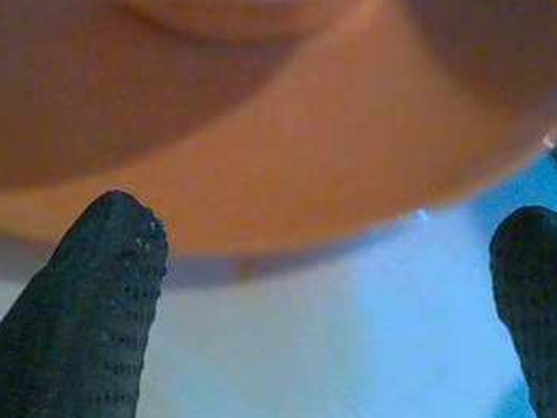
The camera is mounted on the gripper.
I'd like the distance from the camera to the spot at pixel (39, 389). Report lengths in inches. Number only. 2.4
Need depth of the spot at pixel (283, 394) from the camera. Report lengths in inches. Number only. 5.7
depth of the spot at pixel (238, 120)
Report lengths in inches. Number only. 7.4
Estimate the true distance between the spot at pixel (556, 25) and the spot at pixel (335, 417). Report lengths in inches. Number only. 5.1
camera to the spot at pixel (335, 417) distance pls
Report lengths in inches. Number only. 5.6
